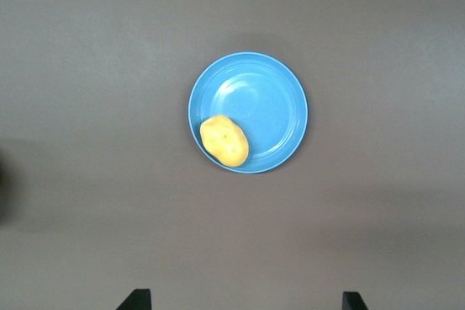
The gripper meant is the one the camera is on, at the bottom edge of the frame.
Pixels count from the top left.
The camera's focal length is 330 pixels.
Query: in gripper-cam coordinates, is the blue plate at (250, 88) an up move or a down move?
1. down
2. up
Result: 2
Query: Along the tool's pointing axis, how far past the tip is the blue plate?
1. 414 mm
2. 46 mm
3. 198 mm
4. 95 mm
Result: 1
